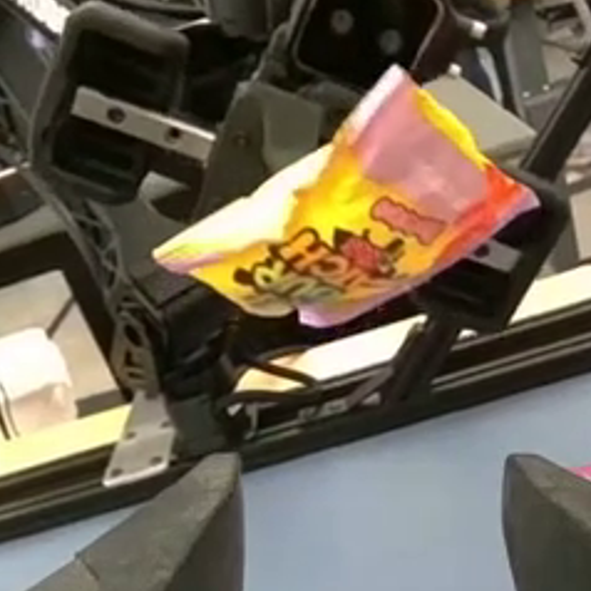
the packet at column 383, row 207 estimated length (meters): 0.068
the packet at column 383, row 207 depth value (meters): 0.176
